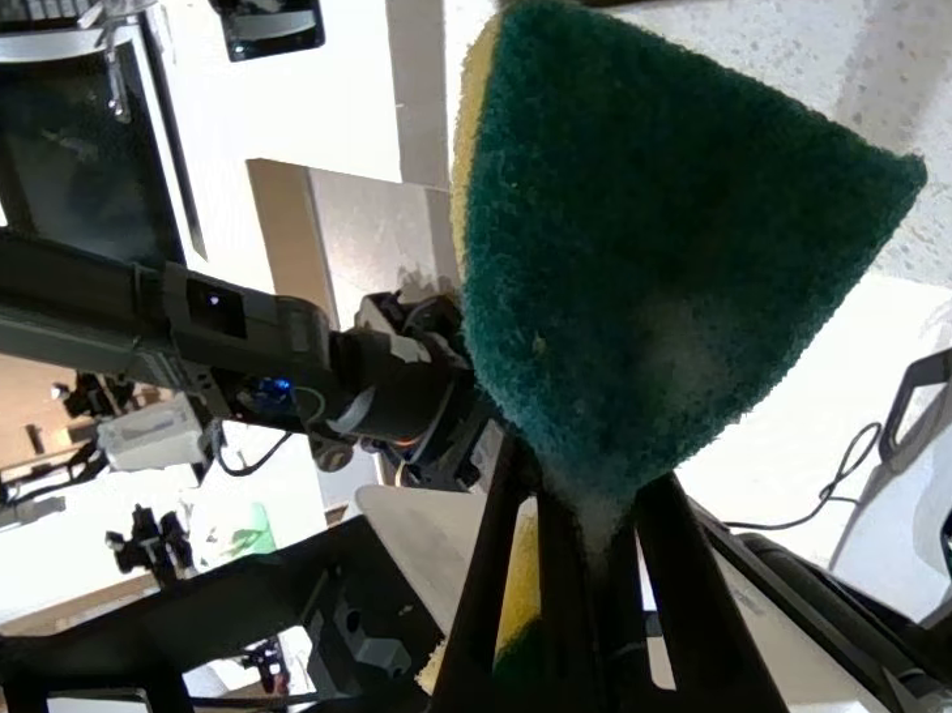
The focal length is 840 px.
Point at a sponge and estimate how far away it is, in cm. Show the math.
Position in the image: (678, 213)
Endpoints: (494, 400), (731, 71)
Apparent size = sqrt((731 - 494)^2 + (400 - 71)^2) = 405 px
Physical size ≈ 4.5 cm
Distance = focal length * physical size / apparent size = 840 * 4.5 / 405 = 9.3 cm
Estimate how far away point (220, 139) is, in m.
1.142
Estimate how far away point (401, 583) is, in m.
0.322
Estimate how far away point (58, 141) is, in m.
1.270
